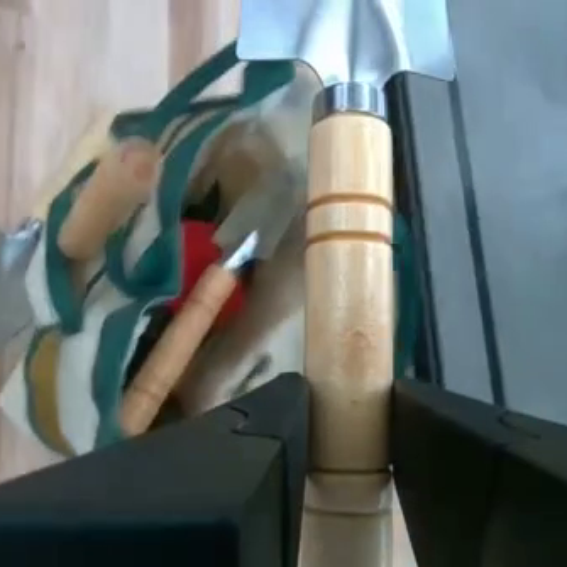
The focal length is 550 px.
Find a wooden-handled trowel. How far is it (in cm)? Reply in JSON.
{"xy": [361, 41], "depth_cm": 10.8}
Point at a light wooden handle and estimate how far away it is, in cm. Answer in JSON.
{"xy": [114, 193], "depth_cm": 21.9}
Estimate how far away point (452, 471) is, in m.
0.07
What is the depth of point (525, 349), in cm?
239.6
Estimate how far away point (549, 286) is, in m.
2.62
